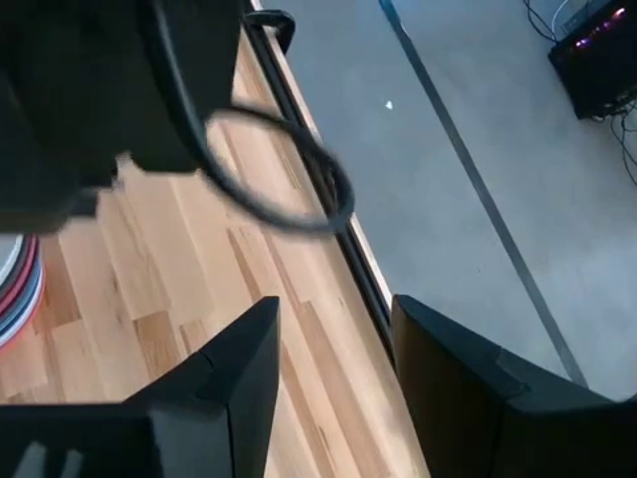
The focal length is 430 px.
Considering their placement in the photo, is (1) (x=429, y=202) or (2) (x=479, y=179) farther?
(2) (x=479, y=179)

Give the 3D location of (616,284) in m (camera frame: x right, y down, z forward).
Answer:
(1.411, 0.218, 2.095)

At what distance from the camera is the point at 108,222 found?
48.1 cm

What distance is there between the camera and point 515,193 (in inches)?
80.43

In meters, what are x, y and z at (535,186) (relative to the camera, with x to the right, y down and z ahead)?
(1.038, -0.252, 2.111)

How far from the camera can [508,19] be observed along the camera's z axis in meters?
2.542

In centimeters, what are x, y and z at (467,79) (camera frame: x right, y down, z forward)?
(74.9, -80.6, 220.5)

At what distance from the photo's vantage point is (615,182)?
7.794 feet

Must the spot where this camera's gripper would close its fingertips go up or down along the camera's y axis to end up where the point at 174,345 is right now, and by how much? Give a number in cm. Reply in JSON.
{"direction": "down", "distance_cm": 9.8}

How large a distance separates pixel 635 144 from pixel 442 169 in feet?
4.682

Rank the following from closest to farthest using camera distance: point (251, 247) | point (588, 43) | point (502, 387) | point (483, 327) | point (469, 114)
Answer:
point (502, 387) → point (251, 247) → point (483, 327) → point (469, 114) → point (588, 43)

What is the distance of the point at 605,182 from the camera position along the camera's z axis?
234.0 centimetres

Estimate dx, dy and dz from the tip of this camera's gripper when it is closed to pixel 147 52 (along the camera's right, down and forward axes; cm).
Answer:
(-5.1, -6.8, 0.2)

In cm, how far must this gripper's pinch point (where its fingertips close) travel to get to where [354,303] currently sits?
46.9

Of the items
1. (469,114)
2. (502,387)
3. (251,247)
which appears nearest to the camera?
(502,387)

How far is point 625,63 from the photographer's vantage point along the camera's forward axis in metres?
2.268

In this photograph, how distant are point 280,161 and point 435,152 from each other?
1478 millimetres

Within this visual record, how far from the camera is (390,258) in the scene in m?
1.653

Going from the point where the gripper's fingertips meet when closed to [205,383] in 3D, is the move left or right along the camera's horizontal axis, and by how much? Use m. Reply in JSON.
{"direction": "left", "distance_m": 0.023}

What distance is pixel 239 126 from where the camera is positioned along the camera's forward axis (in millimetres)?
594

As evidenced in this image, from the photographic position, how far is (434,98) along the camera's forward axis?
205.5 cm

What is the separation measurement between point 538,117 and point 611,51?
1.682ft

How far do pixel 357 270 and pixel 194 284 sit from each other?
21.3 centimetres

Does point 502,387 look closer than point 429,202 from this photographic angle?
Yes

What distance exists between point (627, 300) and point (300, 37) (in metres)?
1.939

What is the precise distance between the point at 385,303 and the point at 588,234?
199.1 cm
